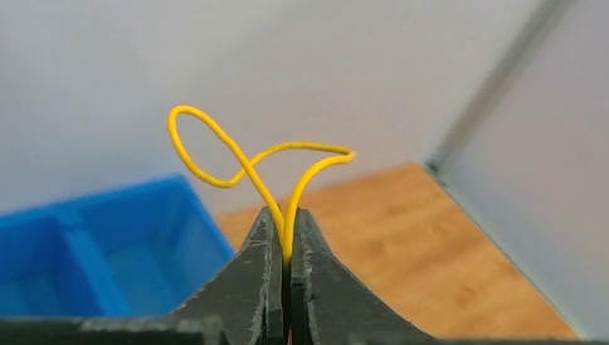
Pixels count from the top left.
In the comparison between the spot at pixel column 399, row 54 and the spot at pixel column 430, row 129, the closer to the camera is the spot at pixel column 399, row 54.
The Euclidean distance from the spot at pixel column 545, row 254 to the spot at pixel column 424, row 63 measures 0.456 metres.
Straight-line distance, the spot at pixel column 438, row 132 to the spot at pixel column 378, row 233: 0.279 metres.
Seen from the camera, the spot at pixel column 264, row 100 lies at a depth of 0.675 metres.
